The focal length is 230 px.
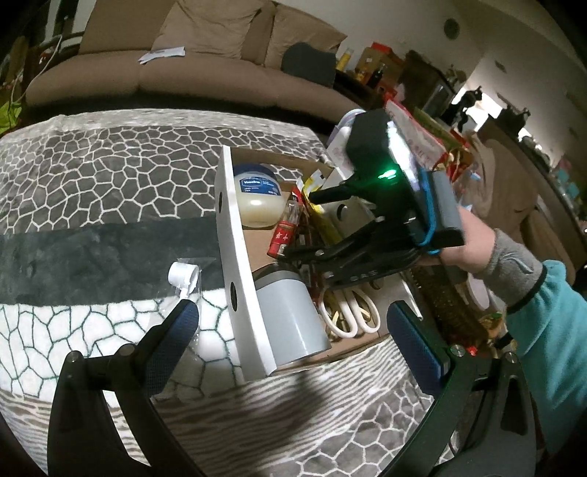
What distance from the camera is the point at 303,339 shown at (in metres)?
0.152

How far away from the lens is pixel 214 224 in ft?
0.844

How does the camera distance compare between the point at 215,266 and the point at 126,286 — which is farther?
the point at 215,266

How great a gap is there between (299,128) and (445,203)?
0.487 m

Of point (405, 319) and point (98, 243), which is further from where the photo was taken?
point (98, 243)

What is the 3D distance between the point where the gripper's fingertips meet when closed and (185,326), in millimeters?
64

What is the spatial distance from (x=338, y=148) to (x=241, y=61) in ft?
3.491

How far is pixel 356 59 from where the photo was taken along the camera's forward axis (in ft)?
4.988

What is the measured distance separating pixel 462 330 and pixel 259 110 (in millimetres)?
1055

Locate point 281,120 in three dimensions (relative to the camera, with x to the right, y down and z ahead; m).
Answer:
(-0.051, -0.566, 1.003)

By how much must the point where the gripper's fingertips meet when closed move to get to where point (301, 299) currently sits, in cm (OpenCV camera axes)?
(0.8, 1.6, 4.5)

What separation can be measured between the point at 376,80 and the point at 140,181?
1863 mm

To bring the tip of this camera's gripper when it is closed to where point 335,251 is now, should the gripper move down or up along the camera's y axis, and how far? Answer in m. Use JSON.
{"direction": "up", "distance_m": 0.022}

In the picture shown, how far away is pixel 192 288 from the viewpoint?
19.1 cm

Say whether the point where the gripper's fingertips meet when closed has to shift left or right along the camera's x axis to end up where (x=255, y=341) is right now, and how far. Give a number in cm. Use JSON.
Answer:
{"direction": "left", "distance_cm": 2.3}

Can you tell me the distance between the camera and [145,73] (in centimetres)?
56.6

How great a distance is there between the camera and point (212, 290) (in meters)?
0.207

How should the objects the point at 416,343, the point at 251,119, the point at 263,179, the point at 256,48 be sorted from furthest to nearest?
the point at 256,48, the point at 251,119, the point at 263,179, the point at 416,343

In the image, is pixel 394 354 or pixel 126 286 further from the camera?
pixel 394 354

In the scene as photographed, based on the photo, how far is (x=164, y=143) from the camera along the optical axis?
30.9 centimetres

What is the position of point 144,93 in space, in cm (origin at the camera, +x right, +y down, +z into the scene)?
(-57.3, -55.6, 60.9)

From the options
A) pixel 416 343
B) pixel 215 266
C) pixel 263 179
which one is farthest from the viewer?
pixel 263 179

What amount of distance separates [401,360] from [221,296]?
237 mm

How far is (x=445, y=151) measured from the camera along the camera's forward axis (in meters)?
0.327

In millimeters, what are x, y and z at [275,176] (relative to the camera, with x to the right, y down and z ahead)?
(-23, -82, 301)

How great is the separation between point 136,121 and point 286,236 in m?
0.369

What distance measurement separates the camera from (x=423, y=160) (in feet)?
1.247
